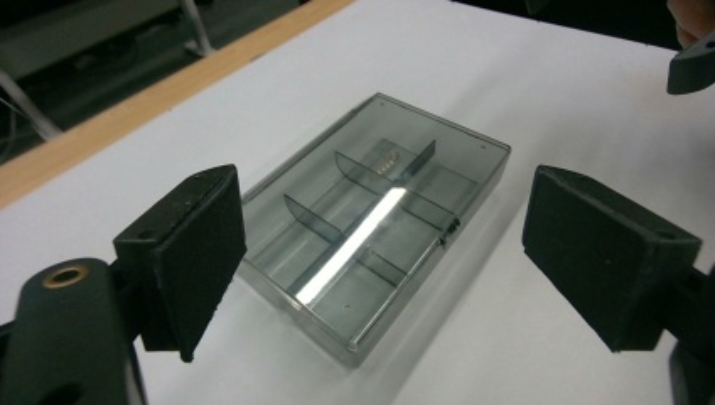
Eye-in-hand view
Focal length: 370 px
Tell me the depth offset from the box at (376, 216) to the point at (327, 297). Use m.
-0.042 m
